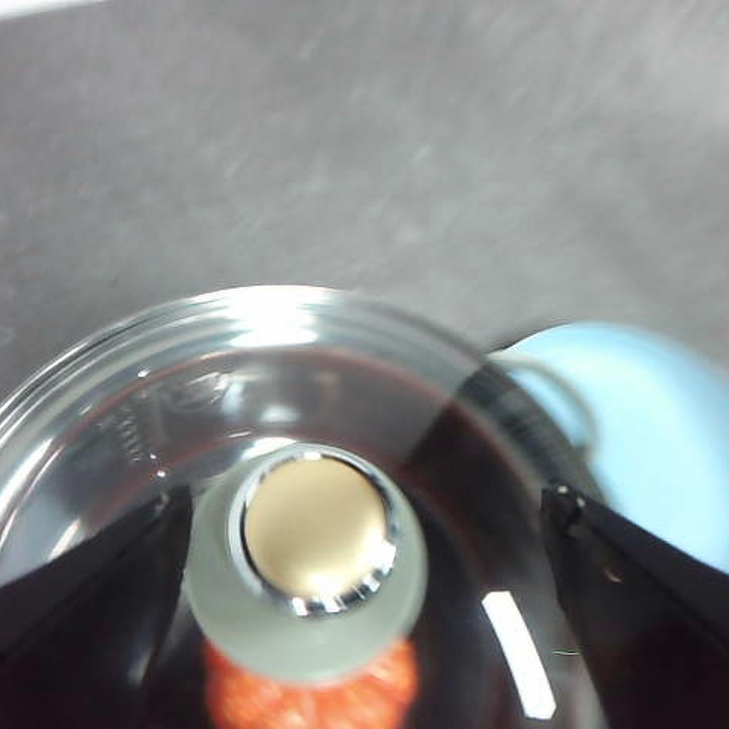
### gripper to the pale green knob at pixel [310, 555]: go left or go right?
That's left.

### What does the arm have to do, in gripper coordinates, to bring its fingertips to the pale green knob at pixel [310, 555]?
Go 1.5cm to the left, 3.9cm down and 3.8cm forward.

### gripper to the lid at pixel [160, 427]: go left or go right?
That's left.

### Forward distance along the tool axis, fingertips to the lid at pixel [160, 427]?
The lid at pixel [160, 427]: 12.9cm.

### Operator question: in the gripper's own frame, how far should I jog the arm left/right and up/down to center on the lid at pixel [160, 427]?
The in-plane displacement from the gripper axis to the lid at pixel [160, 427] amounts to 8.1cm to the left and 4.5cm down.

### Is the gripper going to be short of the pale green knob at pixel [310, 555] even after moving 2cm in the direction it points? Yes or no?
yes

